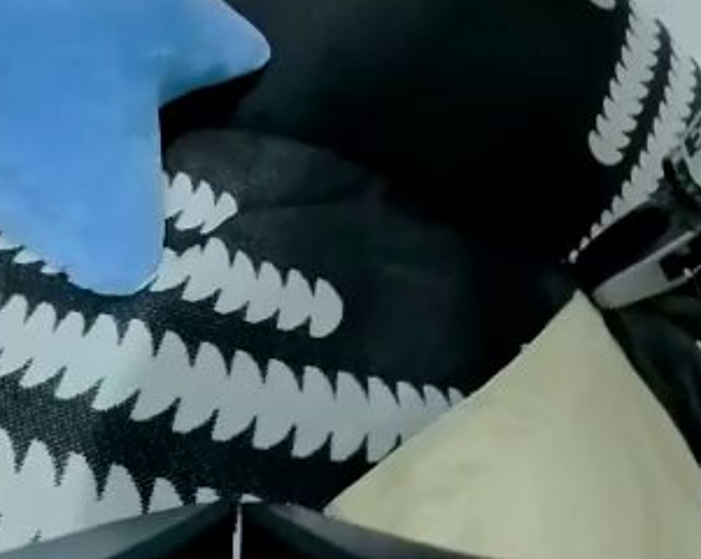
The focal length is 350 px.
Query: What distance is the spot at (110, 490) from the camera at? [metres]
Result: About 0.091 metres.
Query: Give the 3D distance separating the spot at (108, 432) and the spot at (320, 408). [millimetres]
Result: About 95 millimetres.
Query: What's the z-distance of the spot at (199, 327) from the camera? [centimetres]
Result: About 15.5 centimetres.
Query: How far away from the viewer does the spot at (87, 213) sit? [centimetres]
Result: About 12.5 centimetres.
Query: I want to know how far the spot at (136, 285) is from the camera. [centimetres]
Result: About 15.0 centimetres.
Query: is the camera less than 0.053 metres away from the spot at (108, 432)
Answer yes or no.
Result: No.
